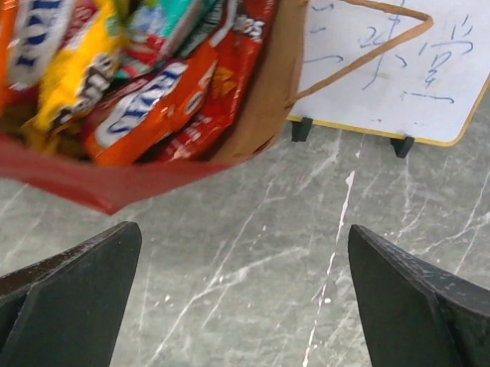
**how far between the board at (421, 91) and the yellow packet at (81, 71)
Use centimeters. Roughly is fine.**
About 40 centimeters.

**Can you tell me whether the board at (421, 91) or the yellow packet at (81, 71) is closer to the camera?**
It looks like the yellow packet is nearer.

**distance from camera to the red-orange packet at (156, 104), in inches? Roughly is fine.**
12 inches or so.

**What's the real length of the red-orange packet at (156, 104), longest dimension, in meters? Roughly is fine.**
Best guess, 0.13 meters.

